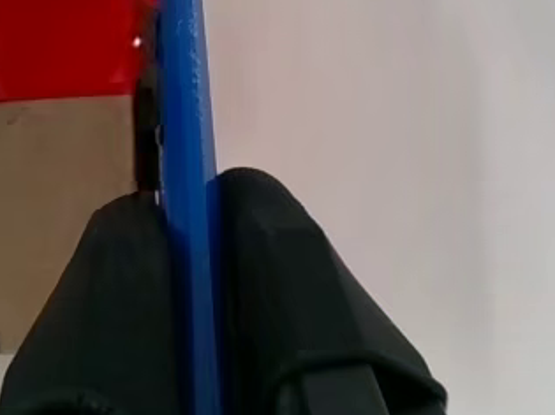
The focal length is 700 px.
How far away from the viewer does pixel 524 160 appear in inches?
7.69

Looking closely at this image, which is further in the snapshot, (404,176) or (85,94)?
(404,176)

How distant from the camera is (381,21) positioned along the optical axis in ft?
0.65

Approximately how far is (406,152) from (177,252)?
0.423 feet

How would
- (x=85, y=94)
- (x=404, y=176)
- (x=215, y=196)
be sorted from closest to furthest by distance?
1. (x=215, y=196)
2. (x=85, y=94)
3. (x=404, y=176)

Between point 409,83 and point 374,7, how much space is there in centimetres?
2.4

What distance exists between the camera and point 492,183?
19.5cm

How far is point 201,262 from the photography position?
0.07 m

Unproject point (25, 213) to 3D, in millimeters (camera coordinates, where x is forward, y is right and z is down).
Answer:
(119, -45, 1)

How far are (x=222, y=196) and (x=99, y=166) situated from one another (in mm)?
44

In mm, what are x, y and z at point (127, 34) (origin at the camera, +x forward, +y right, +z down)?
(121, -27, -31)

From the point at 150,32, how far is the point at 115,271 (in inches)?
2.56

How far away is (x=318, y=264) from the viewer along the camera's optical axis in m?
0.07

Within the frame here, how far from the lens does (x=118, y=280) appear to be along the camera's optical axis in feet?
0.22

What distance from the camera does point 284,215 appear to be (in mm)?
78

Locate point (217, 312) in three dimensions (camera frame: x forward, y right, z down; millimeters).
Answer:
(72, -6, 11)

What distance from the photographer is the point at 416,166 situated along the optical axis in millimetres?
194

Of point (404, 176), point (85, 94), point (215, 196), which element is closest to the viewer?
point (215, 196)

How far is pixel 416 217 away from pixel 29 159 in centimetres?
10.9

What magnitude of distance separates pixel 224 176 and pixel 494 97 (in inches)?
5.08

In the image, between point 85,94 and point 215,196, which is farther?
point 85,94

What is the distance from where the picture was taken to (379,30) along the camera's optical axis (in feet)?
0.65
